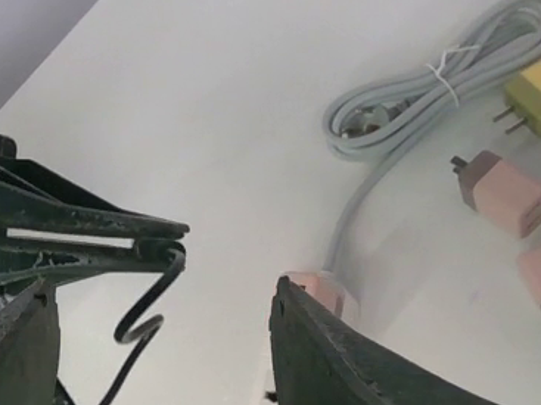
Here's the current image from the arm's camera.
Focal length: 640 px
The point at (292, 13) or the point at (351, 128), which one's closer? the point at (351, 128)
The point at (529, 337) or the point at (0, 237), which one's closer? the point at (0, 237)
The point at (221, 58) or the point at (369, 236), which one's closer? the point at (369, 236)
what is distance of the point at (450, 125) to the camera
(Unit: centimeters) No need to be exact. 48 centimetres
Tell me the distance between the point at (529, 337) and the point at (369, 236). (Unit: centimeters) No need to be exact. 12 centimetres
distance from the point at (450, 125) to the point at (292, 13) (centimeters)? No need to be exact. 19 centimetres
